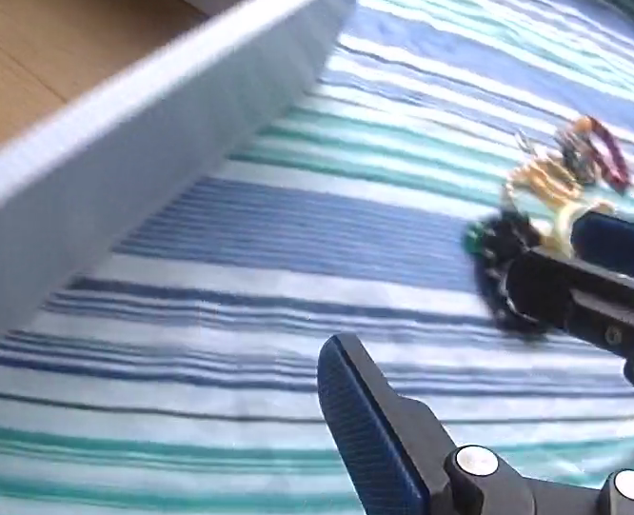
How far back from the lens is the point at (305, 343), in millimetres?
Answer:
296 millimetres
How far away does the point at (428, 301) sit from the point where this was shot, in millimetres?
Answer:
341 millimetres
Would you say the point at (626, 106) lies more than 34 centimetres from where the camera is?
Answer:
yes
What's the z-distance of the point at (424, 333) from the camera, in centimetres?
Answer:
32.8 centimetres
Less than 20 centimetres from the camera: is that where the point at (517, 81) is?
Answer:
no
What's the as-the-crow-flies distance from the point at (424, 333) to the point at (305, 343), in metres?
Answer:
0.074 metres
